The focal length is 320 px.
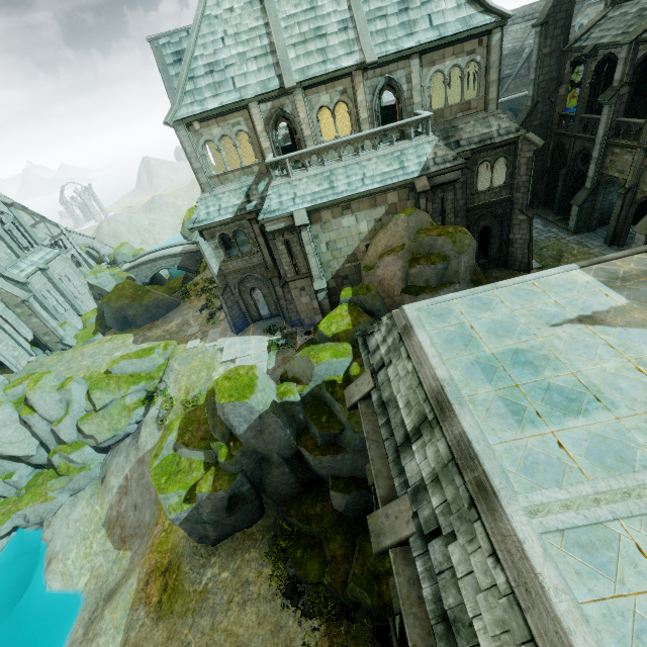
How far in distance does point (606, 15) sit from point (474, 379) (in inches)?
1291

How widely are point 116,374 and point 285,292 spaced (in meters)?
14.5

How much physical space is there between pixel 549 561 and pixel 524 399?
2469 mm

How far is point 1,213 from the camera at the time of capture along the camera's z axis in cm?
3341

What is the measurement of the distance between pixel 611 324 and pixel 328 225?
15132 millimetres

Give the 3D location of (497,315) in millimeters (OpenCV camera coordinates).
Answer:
(4020, -175, 7457)

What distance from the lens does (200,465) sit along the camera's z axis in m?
15.7

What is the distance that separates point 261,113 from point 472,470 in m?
20.4

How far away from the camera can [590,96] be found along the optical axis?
2338cm

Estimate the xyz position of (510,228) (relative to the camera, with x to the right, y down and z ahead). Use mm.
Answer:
(12982, -6579, 22516)

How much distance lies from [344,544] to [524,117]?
33.1 meters

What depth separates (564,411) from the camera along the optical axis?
5.34 metres

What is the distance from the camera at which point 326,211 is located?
18.8m

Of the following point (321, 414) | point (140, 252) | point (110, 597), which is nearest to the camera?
point (321, 414)

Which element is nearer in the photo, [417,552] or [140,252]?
[417,552]

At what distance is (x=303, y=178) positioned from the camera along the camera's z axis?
1828 cm

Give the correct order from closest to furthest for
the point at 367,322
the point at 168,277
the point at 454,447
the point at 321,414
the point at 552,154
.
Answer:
the point at 454,447, the point at 321,414, the point at 367,322, the point at 552,154, the point at 168,277

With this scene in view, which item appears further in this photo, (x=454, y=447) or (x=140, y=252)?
(x=140, y=252)

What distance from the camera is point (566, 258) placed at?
79.5 feet

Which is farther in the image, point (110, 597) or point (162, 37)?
point (162, 37)

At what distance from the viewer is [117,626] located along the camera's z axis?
1547 centimetres

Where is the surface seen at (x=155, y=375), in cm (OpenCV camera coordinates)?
(-1291, 399, 2481)

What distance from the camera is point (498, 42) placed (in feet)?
56.9
